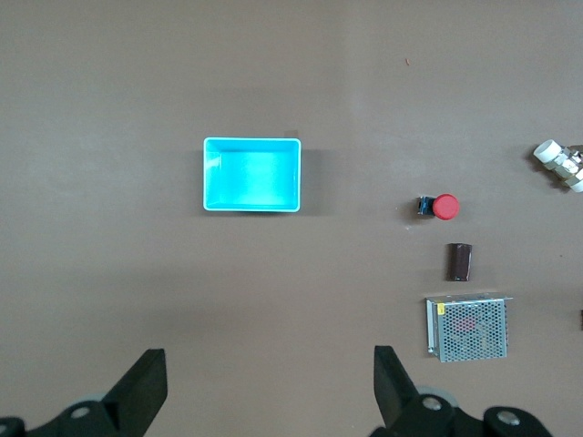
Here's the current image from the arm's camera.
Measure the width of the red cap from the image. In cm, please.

3.9 cm

